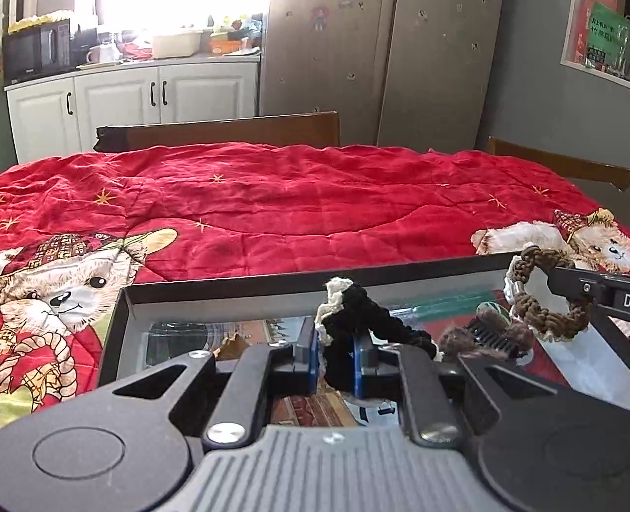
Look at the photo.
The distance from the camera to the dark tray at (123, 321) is 19.1 cm.
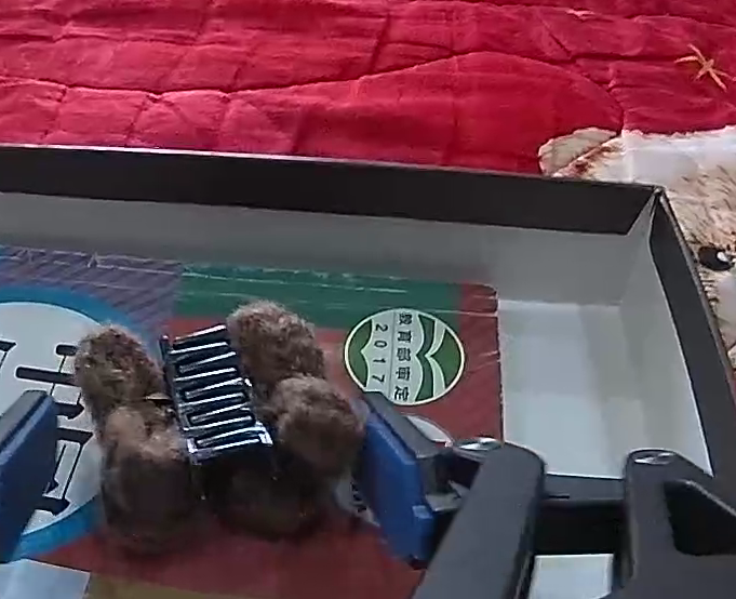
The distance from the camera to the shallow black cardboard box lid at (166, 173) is 20.7 cm.
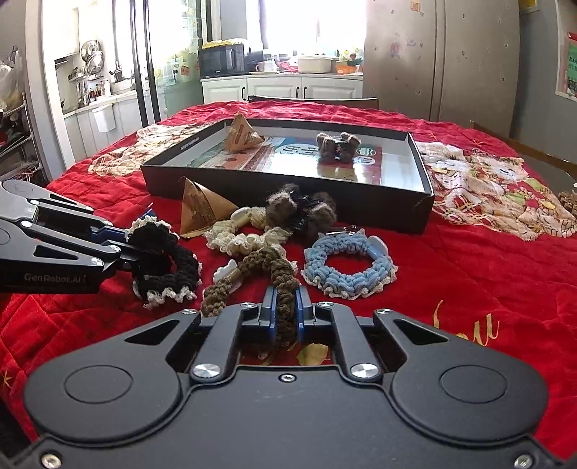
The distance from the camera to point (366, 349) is 6.5 cm.
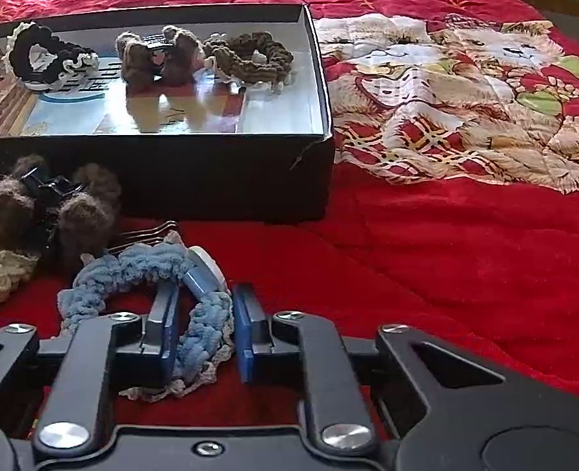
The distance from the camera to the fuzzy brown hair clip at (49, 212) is 16.4 cm.
